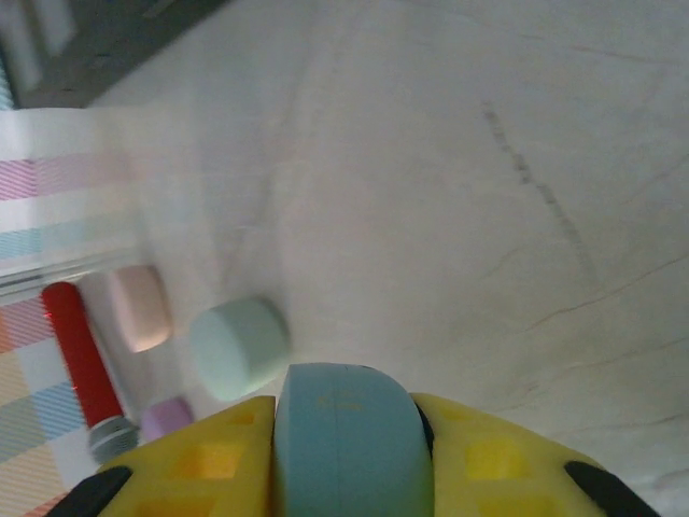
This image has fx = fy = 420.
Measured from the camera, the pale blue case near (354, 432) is 7 centimeters away.
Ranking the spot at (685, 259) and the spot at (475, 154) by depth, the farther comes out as the spot at (475, 154).
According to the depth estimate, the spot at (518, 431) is 7 centimeters from the camera.
